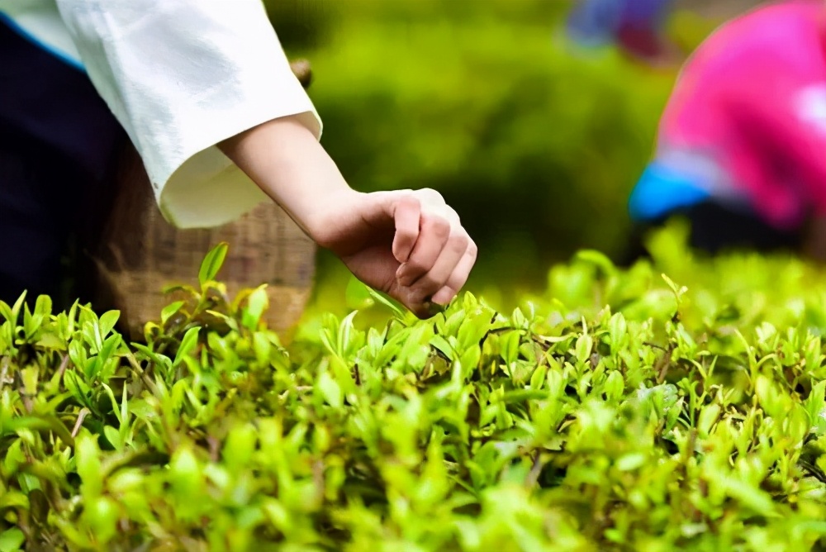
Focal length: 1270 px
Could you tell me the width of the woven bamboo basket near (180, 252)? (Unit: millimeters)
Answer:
Roughly 289mm
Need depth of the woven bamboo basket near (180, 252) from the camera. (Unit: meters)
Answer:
Roughly 1.172m
